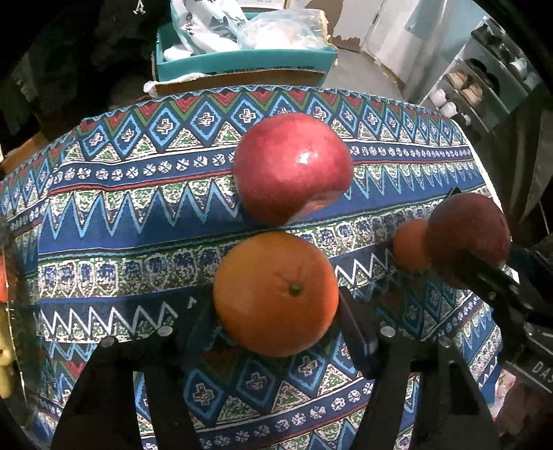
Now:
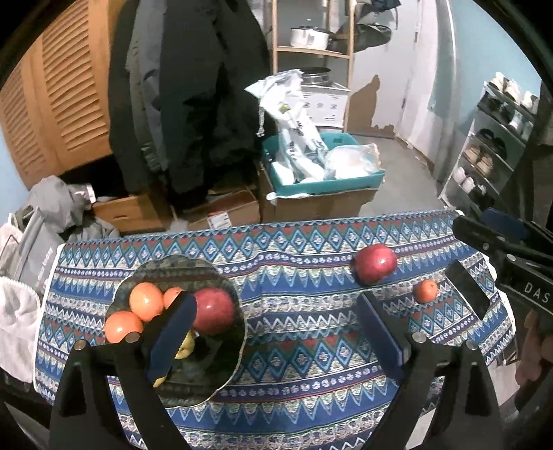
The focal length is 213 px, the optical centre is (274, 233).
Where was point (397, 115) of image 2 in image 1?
[366, 29]
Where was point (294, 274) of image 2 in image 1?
[94, 206]
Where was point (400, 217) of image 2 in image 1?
[360, 96]
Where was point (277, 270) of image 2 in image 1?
[63, 204]
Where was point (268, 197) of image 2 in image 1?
[145, 89]
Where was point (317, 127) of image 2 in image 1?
[245, 9]
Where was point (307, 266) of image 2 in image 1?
[127, 185]
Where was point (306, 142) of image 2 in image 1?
[211, 12]
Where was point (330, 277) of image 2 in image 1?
[177, 205]
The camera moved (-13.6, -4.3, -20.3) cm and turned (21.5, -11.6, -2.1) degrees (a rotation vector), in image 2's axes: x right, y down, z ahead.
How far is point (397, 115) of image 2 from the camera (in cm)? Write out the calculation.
Same point in image 1: (366, 29)
Lens distortion: too large to triangulate
Estimated depth ≈ 146.3 cm
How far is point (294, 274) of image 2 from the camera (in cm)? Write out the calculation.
Same point in image 1: (94, 206)
Lens distortion: too large to triangulate
Estimated depth ≈ 33.5 cm
